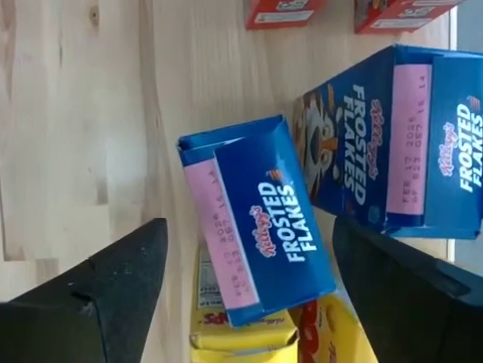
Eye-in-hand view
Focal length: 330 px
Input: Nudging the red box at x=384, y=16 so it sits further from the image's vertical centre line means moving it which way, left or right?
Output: right
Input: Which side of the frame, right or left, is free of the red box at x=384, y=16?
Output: left
